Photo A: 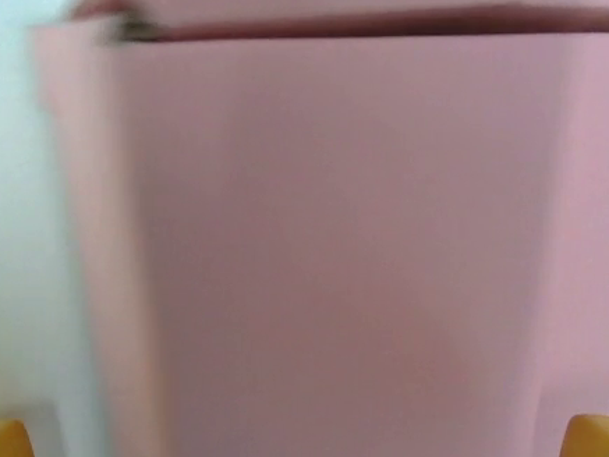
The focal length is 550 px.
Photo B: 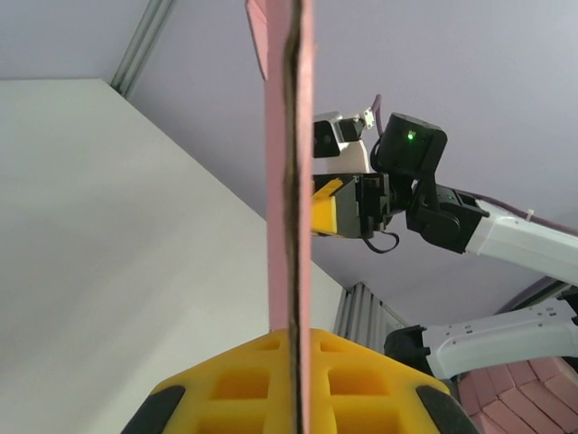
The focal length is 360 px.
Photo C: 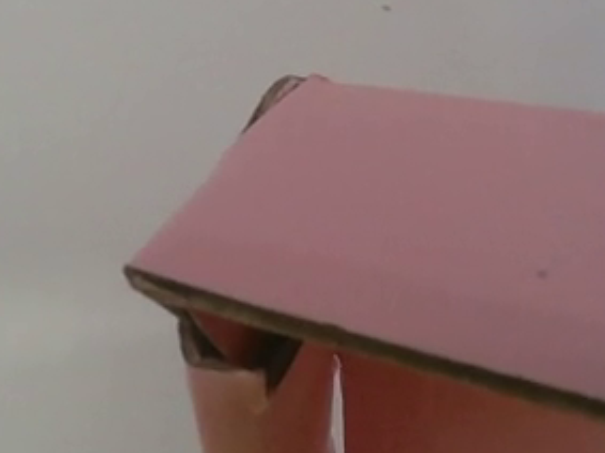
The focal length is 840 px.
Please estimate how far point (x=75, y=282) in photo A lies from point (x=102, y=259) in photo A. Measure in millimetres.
10
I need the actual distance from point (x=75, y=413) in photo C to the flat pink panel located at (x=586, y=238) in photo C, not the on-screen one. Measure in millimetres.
238
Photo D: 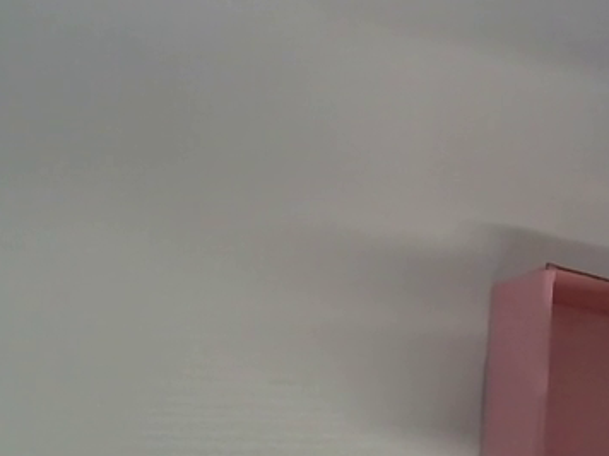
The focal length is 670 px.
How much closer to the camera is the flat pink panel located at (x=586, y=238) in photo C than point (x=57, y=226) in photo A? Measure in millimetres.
31
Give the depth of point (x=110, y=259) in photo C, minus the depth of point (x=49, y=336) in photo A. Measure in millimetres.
188
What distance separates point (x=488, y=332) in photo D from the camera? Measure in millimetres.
312
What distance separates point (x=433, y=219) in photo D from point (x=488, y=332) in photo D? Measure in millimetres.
60
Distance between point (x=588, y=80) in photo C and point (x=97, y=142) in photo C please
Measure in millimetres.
168
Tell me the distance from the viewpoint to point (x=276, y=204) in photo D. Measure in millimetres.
300
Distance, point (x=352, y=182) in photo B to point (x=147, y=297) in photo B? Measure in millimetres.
313
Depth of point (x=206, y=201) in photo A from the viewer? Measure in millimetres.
81
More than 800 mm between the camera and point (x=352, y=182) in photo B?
No.
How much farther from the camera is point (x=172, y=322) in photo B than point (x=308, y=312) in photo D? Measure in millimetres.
176
